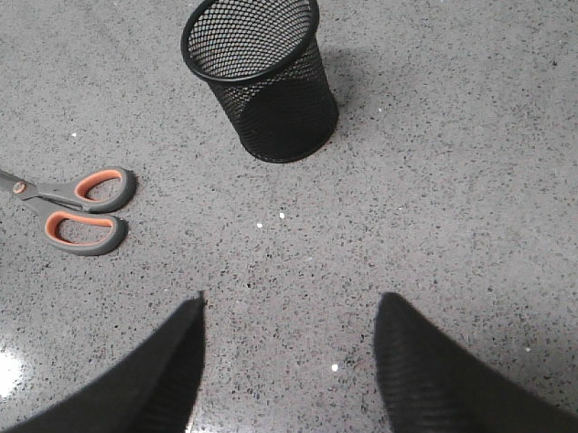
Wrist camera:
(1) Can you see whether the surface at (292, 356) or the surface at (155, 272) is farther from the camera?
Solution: The surface at (155, 272)
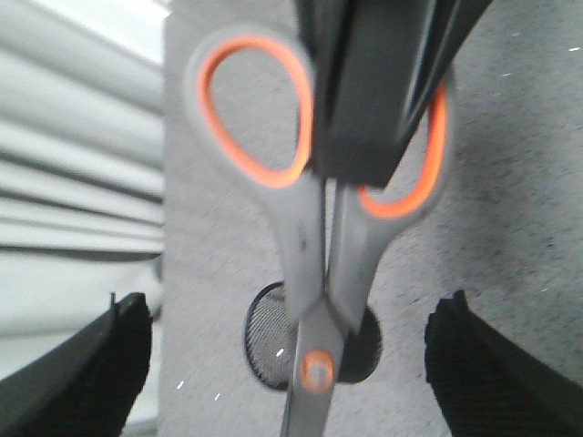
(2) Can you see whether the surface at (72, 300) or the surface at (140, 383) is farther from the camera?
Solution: The surface at (72, 300)
